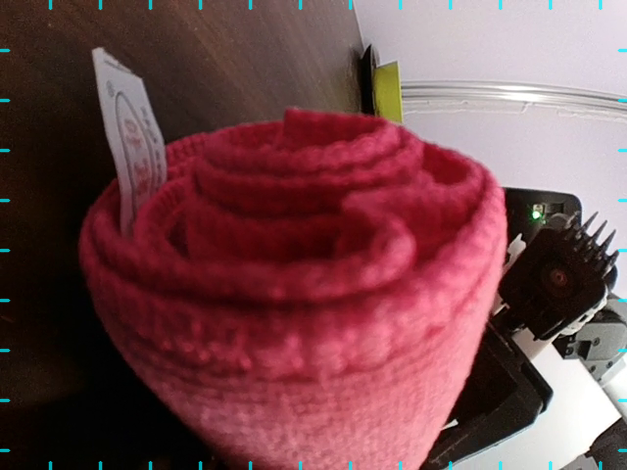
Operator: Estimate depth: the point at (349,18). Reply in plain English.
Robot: Its depth is about 38.1 centimetres.
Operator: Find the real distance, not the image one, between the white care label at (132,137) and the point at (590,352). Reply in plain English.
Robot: I'd say 26.6 centimetres.
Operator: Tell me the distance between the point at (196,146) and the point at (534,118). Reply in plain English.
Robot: It comes to 74.8 centimetres.
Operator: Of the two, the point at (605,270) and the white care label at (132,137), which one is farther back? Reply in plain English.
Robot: The point at (605,270) is the farther one.
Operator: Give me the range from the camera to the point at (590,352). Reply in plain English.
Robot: Roughly 16.6 centimetres.
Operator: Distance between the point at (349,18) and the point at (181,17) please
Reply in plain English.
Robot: 40.5 centimetres or so.
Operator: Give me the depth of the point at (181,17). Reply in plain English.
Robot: Somewhere near 7.1 centimetres.
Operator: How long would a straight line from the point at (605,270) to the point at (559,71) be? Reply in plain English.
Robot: Around 68.3 centimetres, point to point.
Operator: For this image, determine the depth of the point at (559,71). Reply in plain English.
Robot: Roughly 49.7 centimetres from the viewpoint.
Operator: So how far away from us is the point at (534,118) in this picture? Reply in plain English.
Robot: It's roughly 57.9 centimetres from the lens.
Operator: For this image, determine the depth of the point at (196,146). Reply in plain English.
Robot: 7.3 centimetres, roughly.
